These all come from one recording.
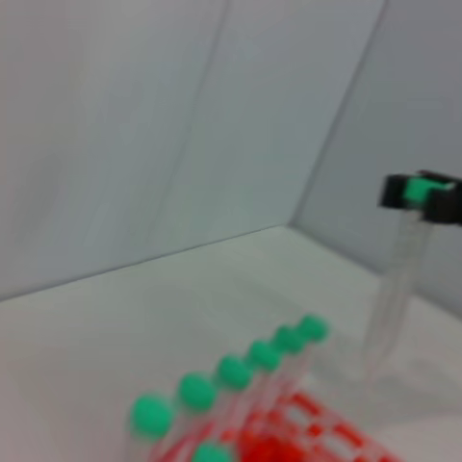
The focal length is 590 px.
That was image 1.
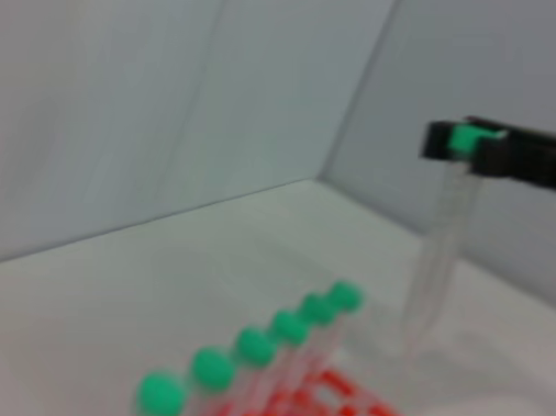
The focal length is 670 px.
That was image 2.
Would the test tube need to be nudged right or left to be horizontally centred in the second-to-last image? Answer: right
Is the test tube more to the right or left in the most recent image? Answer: left
